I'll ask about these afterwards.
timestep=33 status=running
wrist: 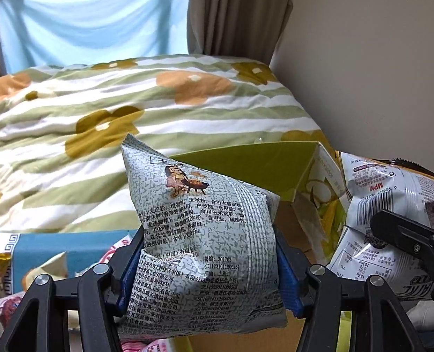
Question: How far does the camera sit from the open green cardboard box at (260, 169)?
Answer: approximately 279mm

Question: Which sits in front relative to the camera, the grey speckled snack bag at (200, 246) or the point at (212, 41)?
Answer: the grey speckled snack bag at (200, 246)

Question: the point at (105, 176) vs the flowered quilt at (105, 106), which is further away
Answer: the flowered quilt at (105, 106)

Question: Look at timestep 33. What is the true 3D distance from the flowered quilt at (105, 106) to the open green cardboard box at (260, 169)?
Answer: approximately 620mm

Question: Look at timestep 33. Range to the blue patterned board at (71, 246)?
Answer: approximately 262mm

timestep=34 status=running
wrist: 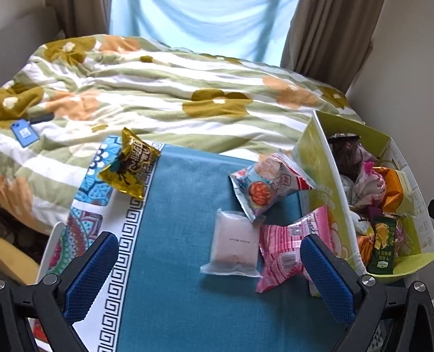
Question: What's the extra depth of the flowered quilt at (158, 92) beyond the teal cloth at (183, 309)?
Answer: approximately 560mm

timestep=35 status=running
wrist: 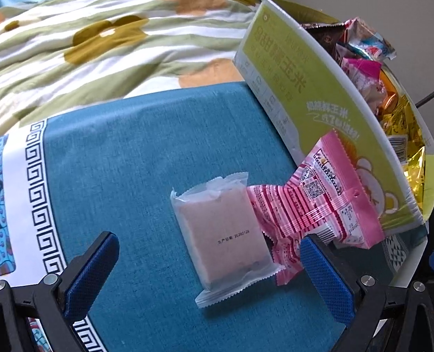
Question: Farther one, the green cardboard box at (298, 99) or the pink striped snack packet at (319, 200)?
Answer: the green cardboard box

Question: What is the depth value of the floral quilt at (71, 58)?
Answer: approximately 408mm

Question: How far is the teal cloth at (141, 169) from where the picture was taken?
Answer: approximately 198mm

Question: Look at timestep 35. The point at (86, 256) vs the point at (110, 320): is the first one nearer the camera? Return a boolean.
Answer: true

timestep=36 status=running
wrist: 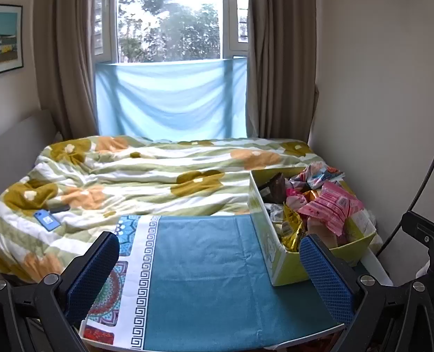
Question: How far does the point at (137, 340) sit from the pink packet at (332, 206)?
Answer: approximately 466mm

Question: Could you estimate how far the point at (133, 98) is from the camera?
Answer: approximately 1497mm

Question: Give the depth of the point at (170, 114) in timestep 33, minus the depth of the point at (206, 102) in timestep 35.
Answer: 435mm

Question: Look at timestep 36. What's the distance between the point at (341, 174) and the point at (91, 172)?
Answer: approximately 1215mm

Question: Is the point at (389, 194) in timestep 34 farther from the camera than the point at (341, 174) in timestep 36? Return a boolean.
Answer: false

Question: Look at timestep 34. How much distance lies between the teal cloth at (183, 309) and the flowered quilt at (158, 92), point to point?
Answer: approximately 780mm

